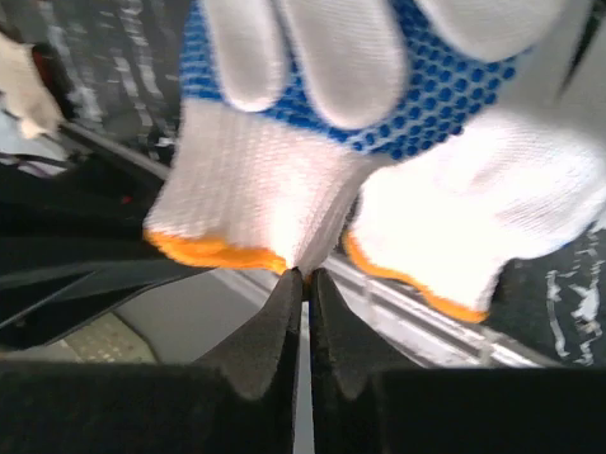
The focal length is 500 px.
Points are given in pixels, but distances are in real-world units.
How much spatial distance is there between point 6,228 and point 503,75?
0.464 ft

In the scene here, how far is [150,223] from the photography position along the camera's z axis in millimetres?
156

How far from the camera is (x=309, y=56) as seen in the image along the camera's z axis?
0.435ft

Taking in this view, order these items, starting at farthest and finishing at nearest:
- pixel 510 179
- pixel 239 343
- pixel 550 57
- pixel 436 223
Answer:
pixel 436 223
pixel 510 179
pixel 550 57
pixel 239 343

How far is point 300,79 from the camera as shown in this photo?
13.8cm

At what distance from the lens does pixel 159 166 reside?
40.2 centimetres

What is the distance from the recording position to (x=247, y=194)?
0.507ft

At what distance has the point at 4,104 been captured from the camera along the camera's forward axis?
2.212ft

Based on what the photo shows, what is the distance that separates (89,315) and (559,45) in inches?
7.07

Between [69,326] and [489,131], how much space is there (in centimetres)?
16.4

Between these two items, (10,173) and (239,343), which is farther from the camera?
(10,173)

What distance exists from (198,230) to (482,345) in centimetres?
15.4

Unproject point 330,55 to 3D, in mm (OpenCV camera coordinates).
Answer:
(7, -45, 130)

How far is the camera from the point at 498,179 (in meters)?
0.173

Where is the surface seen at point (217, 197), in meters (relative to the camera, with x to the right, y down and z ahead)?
(-0.026, -0.009, 0.156)

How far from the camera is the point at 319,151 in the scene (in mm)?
142

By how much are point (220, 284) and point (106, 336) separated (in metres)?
0.440

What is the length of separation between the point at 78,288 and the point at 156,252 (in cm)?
3.6

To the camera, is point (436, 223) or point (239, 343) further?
point (436, 223)

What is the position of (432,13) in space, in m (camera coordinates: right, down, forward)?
(0.031, -0.051, 0.115)

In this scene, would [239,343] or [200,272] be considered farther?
[200,272]

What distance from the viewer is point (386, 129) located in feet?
0.423

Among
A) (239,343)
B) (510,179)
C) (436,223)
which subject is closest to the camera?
(239,343)
